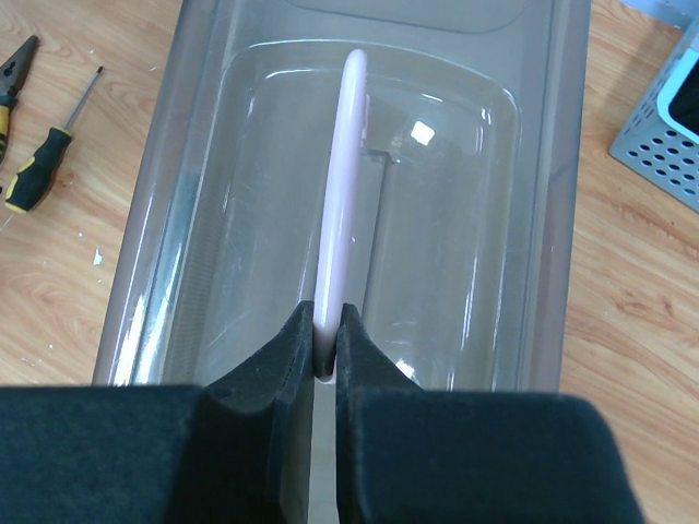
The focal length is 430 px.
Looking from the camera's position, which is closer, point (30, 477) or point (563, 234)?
point (30, 477)

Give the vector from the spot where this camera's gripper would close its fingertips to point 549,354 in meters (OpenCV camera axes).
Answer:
(0.099, 0.024, 0.042)

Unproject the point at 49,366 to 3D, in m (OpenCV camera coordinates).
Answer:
(-0.263, 0.095, 0.373)

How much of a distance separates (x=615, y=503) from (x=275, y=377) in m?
0.064

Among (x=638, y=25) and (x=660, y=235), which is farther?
(x=638, y=25)

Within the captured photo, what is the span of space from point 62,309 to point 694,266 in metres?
0.582

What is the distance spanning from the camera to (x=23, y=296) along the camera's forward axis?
0.381 m

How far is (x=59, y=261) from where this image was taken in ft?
1.266

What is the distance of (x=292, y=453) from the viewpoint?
6.9 cm

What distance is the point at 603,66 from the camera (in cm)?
42.0

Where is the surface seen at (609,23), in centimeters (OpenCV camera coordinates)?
(26.8, -23.9, 42.7)

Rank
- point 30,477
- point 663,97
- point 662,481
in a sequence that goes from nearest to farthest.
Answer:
point 30,477, point 663,97, point 662,481

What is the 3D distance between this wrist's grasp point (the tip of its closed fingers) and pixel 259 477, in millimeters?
93

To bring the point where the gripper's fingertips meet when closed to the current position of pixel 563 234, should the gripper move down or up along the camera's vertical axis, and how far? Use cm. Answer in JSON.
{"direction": "up", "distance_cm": 3.1}

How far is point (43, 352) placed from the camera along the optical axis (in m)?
0.374

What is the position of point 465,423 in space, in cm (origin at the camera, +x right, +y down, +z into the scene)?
(0.9, 1.3, 3.3)

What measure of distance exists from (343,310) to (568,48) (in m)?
0.183

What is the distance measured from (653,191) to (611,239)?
0.215 feet

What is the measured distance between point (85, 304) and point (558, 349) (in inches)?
15.05

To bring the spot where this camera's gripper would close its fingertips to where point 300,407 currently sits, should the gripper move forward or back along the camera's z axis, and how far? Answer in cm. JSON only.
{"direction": "back", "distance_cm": 6.7}

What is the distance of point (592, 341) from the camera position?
1.255 ft

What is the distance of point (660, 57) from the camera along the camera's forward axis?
422 mm

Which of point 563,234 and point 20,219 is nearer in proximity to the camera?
point 563,234

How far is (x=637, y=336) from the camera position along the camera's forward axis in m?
0.383

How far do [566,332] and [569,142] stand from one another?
23.5 cm

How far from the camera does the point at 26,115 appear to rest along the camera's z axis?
1.329 ft

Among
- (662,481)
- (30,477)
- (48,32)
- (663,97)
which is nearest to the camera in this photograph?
(30,477)
